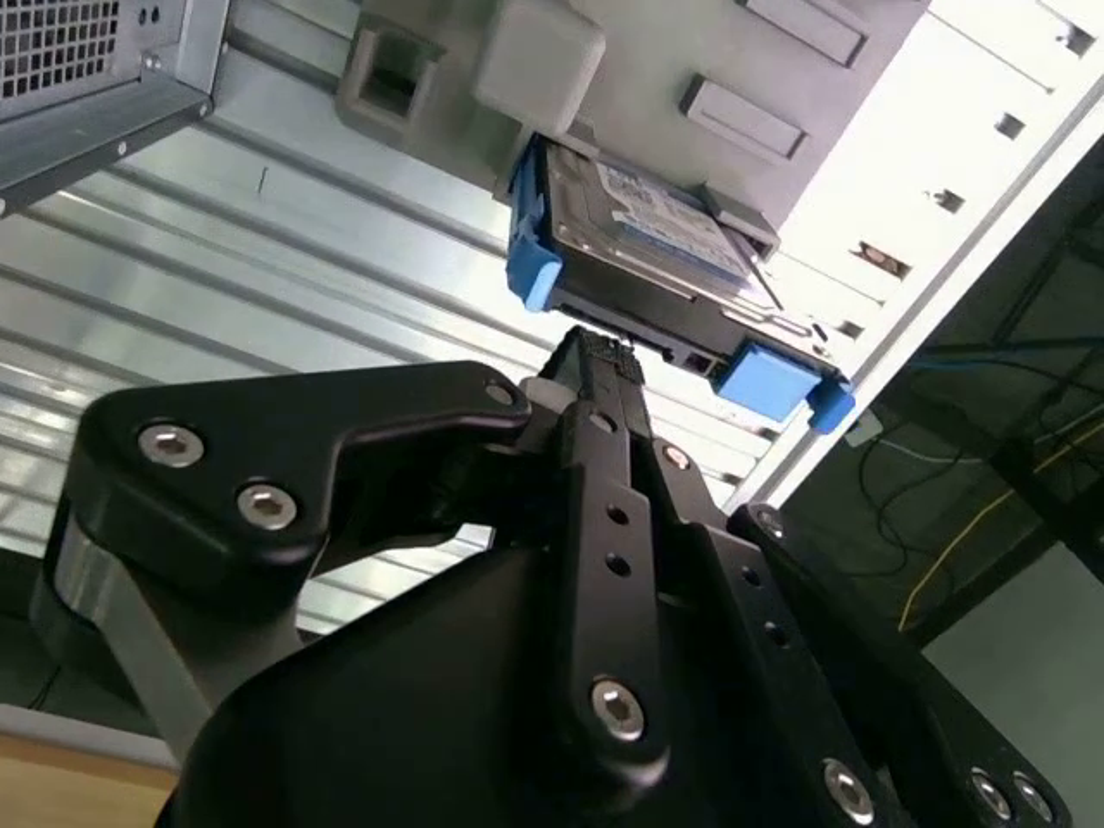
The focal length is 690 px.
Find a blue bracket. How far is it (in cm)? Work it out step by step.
Location: (765, 380)
Endpoints: (732, 367), (844, 416)
Size in the image = √((844 - 732)² + (416 - 367)²) = 122 px
Real size ≈ 3.9 cm
Depth = focal length · real size / size in the image = 690 · 3.9 / 122 = 22.1 cm
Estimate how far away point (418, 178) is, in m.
0.333
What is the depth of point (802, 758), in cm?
6.6
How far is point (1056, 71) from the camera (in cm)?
31.1
